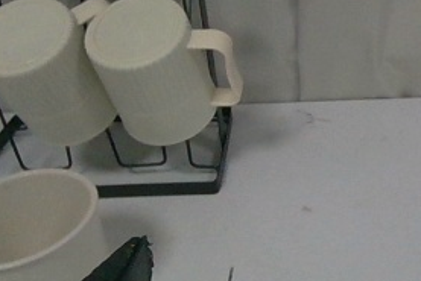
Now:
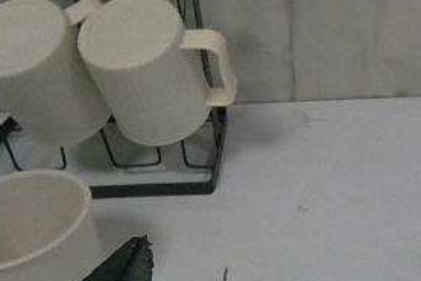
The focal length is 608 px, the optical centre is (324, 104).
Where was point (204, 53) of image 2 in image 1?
[210, 53]
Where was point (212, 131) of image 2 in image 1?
[217, 131]
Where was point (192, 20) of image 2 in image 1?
[198, 20]
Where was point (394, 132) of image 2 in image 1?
[399, 133]
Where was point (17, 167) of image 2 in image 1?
[23, 166]
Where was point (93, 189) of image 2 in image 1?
[99, 188]
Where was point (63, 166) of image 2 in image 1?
[68, 165]
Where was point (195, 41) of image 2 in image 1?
[201, 41]
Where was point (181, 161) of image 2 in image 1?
[186, 161]
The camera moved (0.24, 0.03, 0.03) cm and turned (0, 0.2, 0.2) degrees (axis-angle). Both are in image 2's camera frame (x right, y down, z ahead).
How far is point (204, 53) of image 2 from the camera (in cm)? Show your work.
In image 1: (210, 53)
Lens distortion: small
Corrected for the turn = (210, 53) rotated by (0, -0.2, -0.2) degrees = (208, 53)
Parallax in x = 208 − 204 = 4 px, too small to triangulate
Estimated depth ≈ 49.2 cm
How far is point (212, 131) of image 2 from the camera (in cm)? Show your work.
In image 1: (217, 131)
Lens distortion: small
Corrected for the turn = (217, 131) rotated by (0, -0.2, -0.2) degrees = (215, 131)
Parallax in x = 215 − 212 = 3 px, too small to triangulate
Estimated depth ≈ 59.1 cm
